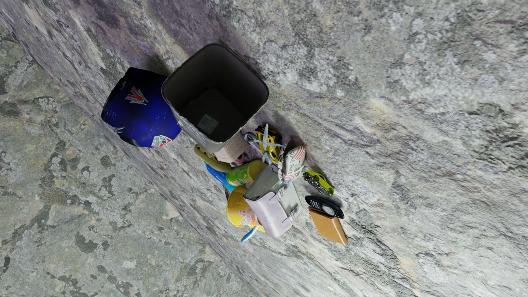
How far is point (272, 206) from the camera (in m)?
1.120
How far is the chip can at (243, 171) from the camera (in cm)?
127.7
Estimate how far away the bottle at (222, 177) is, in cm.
145.7
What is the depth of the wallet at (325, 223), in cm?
116.5
